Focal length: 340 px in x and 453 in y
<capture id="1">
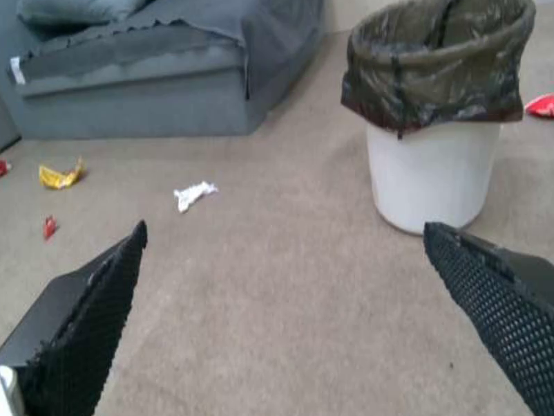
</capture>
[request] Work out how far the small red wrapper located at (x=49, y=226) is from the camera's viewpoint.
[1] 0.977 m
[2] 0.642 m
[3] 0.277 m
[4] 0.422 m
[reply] 1
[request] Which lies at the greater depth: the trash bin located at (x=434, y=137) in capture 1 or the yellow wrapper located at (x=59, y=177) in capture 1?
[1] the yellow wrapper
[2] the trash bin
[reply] 1
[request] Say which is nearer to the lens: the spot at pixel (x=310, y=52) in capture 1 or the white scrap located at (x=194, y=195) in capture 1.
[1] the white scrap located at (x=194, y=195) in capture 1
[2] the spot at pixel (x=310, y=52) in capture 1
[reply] 1
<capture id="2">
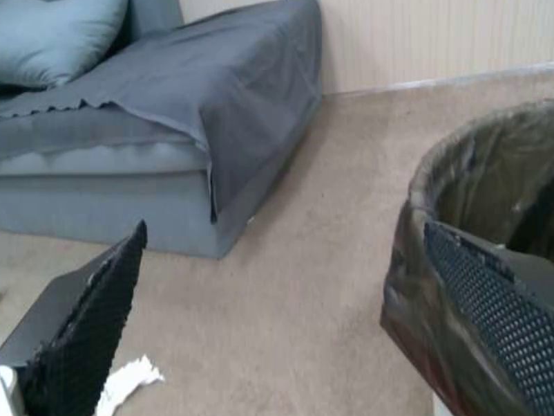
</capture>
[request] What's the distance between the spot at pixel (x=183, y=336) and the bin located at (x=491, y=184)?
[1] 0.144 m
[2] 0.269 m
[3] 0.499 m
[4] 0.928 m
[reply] 3
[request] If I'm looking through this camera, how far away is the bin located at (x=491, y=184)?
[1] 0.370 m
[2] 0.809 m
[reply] 1
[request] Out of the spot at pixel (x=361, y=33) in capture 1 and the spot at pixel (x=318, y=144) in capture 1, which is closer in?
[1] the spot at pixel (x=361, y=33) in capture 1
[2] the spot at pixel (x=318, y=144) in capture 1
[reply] 1
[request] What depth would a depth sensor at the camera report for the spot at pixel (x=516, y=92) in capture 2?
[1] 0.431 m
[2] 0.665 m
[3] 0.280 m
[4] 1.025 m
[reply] 4
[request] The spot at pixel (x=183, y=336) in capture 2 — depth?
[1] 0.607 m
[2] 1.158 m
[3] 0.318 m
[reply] 1
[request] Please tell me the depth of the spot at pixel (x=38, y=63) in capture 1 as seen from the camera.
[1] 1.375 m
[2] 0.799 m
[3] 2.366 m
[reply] 1
